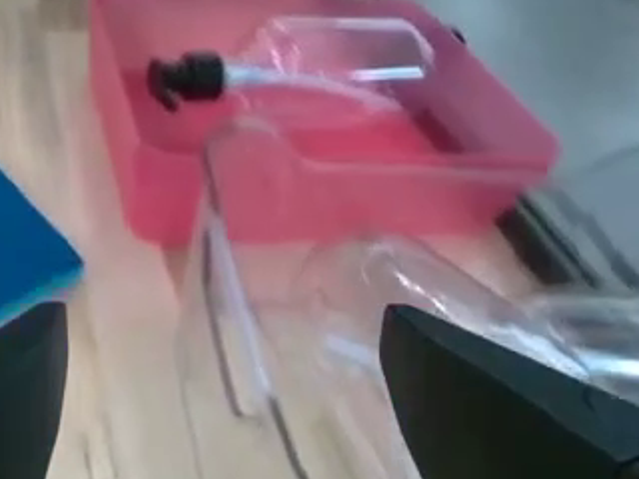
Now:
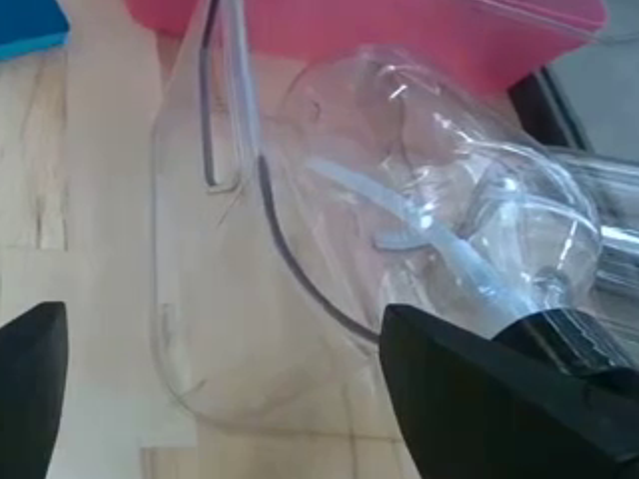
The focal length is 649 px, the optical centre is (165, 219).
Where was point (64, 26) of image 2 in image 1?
[79, 262]
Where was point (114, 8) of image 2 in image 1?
[120, 232]
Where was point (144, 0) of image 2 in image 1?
[146, 224]
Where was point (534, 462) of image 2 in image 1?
on the gripper
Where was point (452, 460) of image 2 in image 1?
on the gripper
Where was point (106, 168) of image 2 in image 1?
[139, 388]
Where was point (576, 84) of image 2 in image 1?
[555, 207]
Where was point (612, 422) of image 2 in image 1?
on the gripper
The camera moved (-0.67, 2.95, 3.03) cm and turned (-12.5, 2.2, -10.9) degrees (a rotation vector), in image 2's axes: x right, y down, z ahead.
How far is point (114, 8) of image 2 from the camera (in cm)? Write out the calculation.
Match in image 1: (120, 232)
Lens distortion: small
Corrected for the turn = (120, 232) rotated by (12.5, -2.2, 10.9) degrees = (106, 78)
Parallax in y = 78 - 8 = 70 px
Pixels from centre = 78 - 219 = -141 px
Depth = (focal length * move down - pixels from centre * move ahead) / parallax = (649 * 2.95 - (-141) * 3.03) / 70 = (1914.55 - (-427.23)) / 70 = 2341.78 / 70 = 33.5 cm
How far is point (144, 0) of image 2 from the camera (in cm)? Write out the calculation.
Match in image 1: (146, 224)
Lens distortion: small
Corrected for the turn = (146, 224) rotated by (12.5, -2.2, 10.9) degrees = (133, 75)
Parallax in y = 75 - 0 = 75 px
Pixels from centre = 75 - 219 = -144 px
Depth = (focal length * move down - pixels from centre * move ahead) / parallax = (649 * 2.95 - (-144) * 3.03) / 75 = (1914.55 - (-436.32)) / 75 = 2350.87 / 75 = 31.3 cm
